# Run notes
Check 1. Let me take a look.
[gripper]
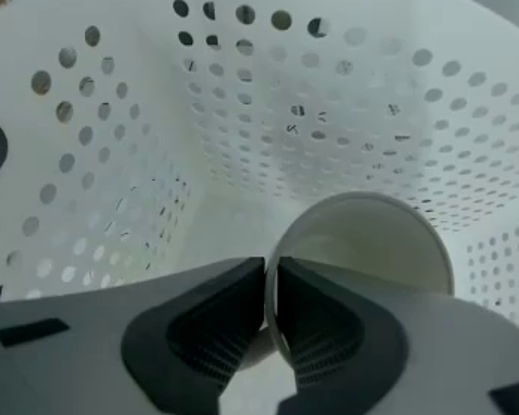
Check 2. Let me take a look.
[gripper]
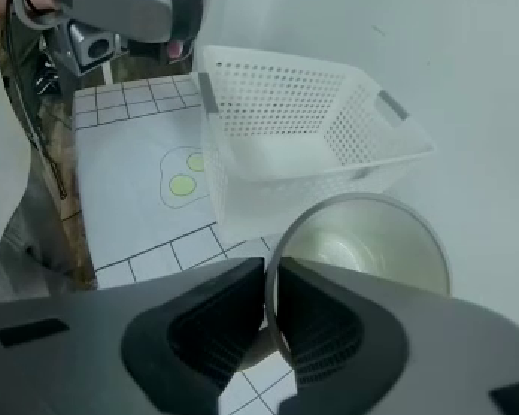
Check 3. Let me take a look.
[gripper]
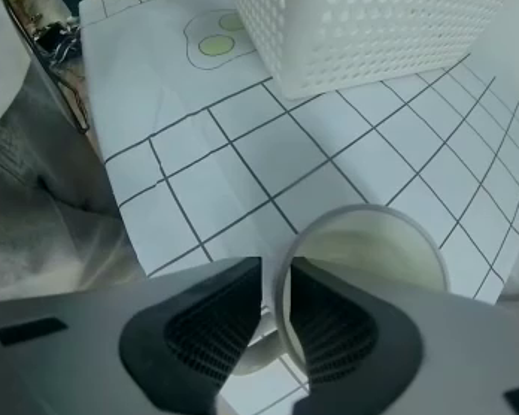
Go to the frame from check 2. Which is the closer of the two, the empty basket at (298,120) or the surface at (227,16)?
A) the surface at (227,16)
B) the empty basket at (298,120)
B) the empty basket at (298,120)
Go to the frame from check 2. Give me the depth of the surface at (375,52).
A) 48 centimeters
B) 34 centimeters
A) 48 centimeters
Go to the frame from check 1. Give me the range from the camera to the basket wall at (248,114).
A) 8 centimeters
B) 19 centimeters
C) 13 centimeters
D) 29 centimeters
C) 13 centimeters
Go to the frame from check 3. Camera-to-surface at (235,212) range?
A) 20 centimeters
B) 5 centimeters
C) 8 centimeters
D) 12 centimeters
A) 20 centimeters
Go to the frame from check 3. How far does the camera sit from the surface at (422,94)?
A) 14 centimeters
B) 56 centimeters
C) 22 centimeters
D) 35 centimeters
C) 22 centimeters
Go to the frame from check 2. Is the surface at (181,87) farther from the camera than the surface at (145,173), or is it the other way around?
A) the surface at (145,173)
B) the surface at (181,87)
B) the surface at (181,87)
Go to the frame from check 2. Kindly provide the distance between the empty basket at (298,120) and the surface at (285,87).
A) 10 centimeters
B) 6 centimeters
A) 10 centimeters
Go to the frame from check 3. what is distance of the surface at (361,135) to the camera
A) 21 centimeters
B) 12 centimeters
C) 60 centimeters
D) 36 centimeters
A) 21 centimeters
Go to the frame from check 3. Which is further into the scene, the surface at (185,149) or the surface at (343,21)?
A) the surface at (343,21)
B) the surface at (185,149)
B) the surface at (185,149)
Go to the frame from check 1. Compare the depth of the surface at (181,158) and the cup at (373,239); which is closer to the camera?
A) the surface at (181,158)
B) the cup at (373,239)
B) the cup at (373,239)
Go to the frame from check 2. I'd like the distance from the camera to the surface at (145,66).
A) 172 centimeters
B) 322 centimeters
A) 172 centimeters
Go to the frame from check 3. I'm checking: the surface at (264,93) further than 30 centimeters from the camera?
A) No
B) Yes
A) No
